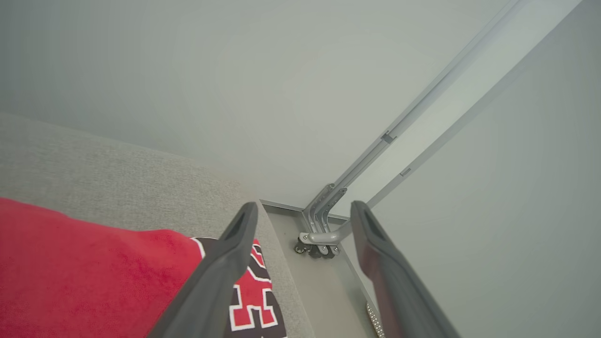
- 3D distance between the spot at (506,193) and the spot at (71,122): 91.1 cm
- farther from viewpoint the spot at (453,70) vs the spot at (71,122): the spot at (453,70)
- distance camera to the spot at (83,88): 39.1 cm
